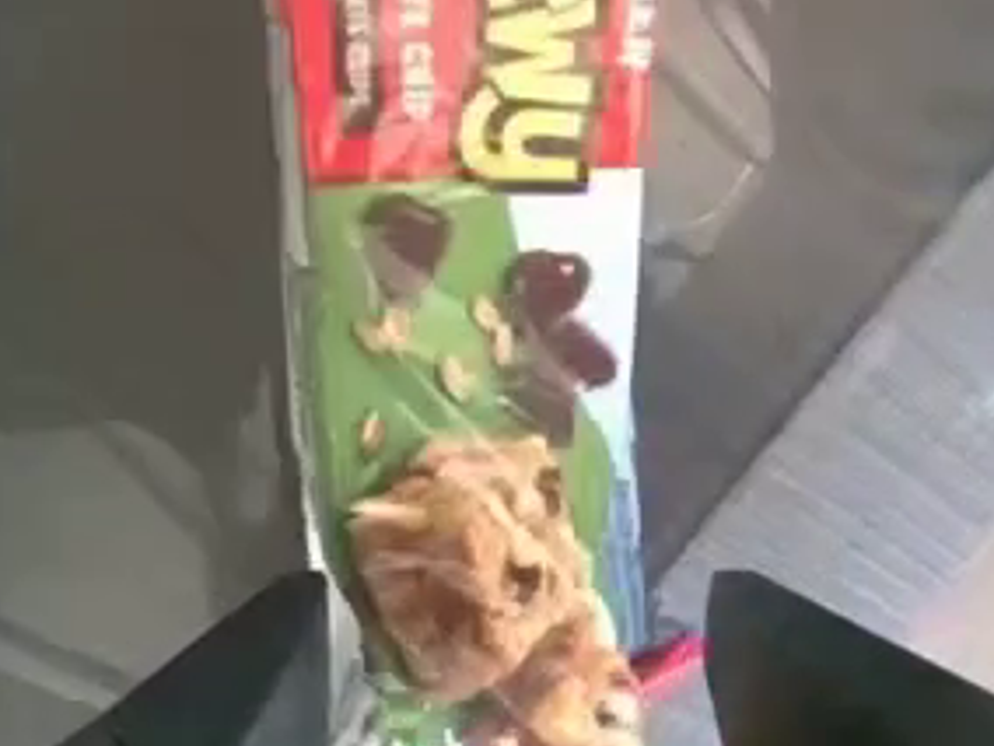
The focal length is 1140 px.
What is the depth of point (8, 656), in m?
0.134
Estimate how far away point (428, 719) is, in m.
0.096
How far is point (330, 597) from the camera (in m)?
0.097
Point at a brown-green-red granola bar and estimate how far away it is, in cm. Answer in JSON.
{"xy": [460, 330], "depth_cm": 8.9}
